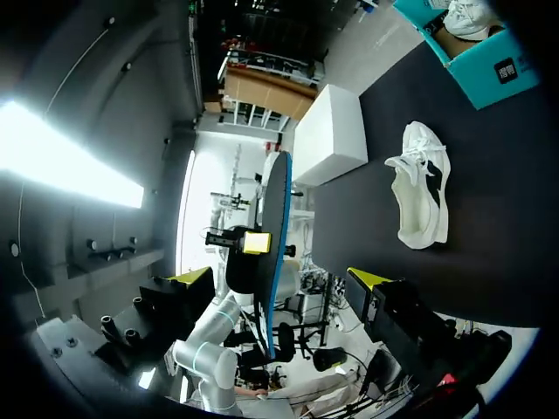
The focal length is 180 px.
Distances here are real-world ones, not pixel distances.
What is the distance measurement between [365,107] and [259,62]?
311.9 centimetres

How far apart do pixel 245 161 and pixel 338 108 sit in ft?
14.939

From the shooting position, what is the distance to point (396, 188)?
31.1cm

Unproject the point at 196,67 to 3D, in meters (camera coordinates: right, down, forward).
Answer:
(-1.833, -3.025, 2.884)

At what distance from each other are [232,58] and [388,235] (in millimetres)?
3634

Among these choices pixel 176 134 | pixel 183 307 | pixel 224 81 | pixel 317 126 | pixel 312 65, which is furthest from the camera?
pixel 176 134

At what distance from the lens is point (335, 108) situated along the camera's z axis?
0.542m

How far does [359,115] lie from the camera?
1.882 ft

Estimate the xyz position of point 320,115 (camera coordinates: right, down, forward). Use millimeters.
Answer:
(145, -335, 617)

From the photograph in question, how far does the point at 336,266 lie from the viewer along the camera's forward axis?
66.3 centimetres

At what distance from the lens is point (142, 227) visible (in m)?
3.394

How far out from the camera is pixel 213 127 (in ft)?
15.467

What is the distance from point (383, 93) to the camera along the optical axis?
18.31 inches

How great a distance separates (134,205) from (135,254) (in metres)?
1.669

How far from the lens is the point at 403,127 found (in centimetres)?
39.6

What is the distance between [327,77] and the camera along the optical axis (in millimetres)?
2578

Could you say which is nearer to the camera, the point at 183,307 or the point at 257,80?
the point at 183,307

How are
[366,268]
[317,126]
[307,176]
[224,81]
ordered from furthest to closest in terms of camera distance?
[224,81]
[307,176]
[317,126]
[366,268]

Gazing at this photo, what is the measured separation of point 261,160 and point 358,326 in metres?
4.552

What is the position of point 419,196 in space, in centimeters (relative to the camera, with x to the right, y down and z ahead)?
(25.8, -1.7, 27.3)

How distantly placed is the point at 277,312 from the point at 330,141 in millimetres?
2283

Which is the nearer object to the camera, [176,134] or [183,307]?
[183,307]

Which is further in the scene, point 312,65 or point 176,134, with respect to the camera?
point 176,134
